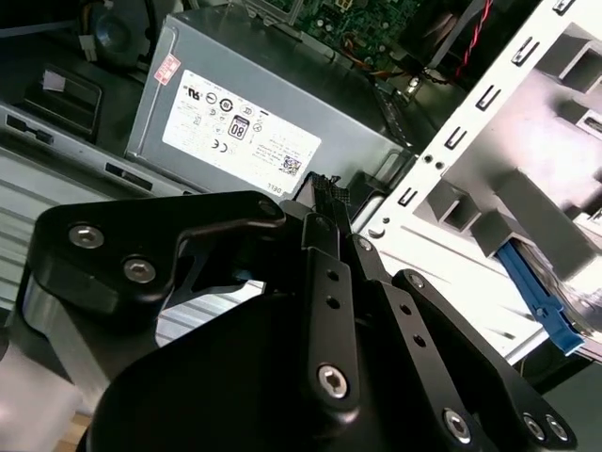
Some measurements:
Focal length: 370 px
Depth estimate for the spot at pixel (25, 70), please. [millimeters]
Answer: 250 mm
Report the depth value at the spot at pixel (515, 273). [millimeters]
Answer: 337 mm
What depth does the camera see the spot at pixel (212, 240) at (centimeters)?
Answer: 9.6 cm
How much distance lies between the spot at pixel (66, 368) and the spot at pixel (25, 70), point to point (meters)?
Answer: 0.263 m
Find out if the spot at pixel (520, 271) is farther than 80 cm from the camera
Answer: nope
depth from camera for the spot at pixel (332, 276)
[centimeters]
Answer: 9.6 cm
